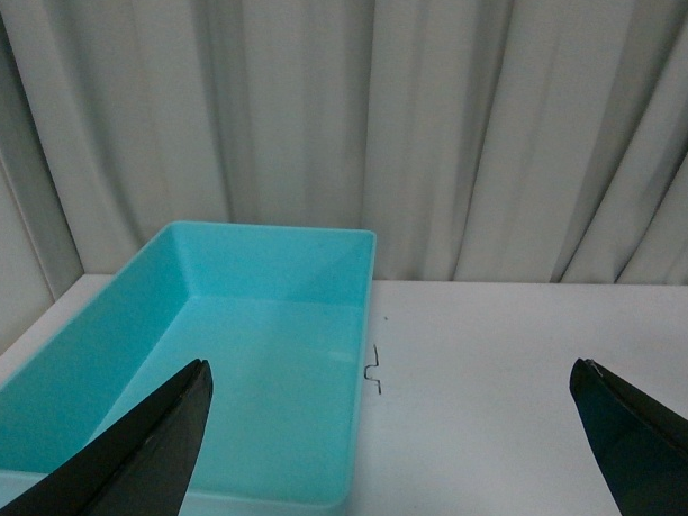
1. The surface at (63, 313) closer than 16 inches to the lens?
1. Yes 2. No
2
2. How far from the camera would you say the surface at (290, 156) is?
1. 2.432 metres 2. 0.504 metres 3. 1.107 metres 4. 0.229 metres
2
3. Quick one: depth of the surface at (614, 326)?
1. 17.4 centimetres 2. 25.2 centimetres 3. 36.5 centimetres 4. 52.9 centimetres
4
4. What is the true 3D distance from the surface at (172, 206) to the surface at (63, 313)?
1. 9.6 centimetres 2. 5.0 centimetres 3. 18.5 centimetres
3
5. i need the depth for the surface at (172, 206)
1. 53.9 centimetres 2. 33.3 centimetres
1
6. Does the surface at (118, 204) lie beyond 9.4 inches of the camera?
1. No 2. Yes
2
